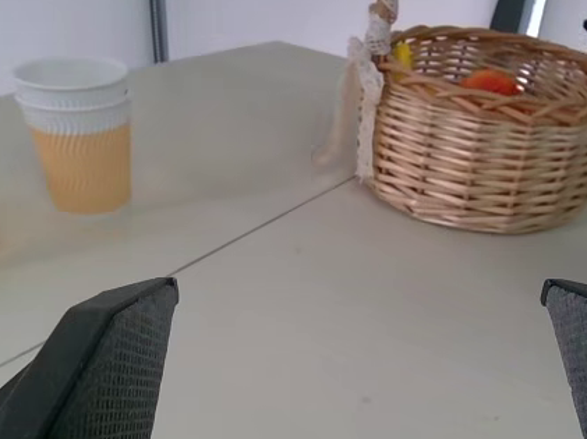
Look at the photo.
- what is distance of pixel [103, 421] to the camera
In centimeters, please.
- 7.0 centimeters.
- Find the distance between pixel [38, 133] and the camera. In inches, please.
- Maybe 14.7 inches.
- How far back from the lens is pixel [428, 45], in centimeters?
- The depth is 52.0 centimeters.
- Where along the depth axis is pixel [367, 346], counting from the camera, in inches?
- 11.6 inches from the camera.
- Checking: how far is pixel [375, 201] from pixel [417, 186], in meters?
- My estimate is 0.051 meters.
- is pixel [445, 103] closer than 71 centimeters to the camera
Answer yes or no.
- yes
